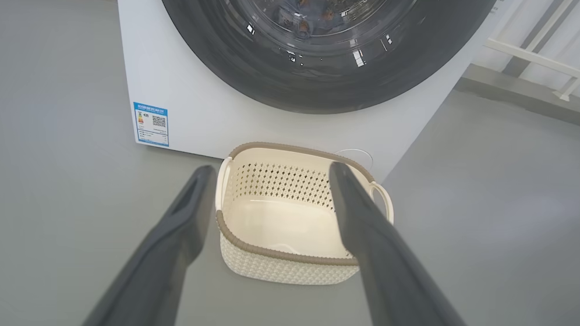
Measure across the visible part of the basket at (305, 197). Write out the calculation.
True span: about 22.2 cm
Edge pixels: (294, 283), (312, 150)
Apparent span = sqrt((312 - 294)^2 + (283 - 150)^2) = 134 px
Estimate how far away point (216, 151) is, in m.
0.592
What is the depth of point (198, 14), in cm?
39.1
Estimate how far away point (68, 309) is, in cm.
36.4
